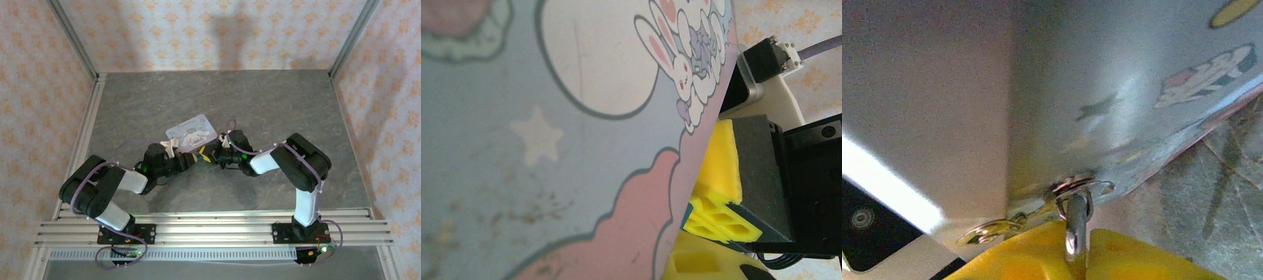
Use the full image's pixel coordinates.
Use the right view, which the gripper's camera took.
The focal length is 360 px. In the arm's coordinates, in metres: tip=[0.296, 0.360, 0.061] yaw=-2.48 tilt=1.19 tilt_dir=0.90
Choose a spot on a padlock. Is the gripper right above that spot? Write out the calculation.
Padlock: pixel (1076, 222)
Going straight down, the gripper lands at: (1217, 191)
Error right in the picture ≈ 0.002 m
Error up in the picture ≈ 0.014 m (measured parallel to the ground, though from here the point appears below the landing spot)
Picture right, in the arm's axes = (cos(yaw), sin(yaw)) = (cos(-2.48), sin(-2.48)) = (-0.789, -0.614)
Picture up, in the arm's axes = (-sin(yaw), cos(yaw)) = (0.614, -0.789)
Move = error right · picture right + error up · picture up = 0.002 · (-0.789, -0.614) + 0.014 · (0.614, -0.789) = (0.007, -0.012) m
Target = tip + move = (0.296, 0.360) + (0.007, -0.012) = (0.303, 0.348) m
Length of the move = √(0.007² + (-0.012)²) = 0.014 m
Lined up (within 0.02 m)? 0.014 < 0.02, so yes
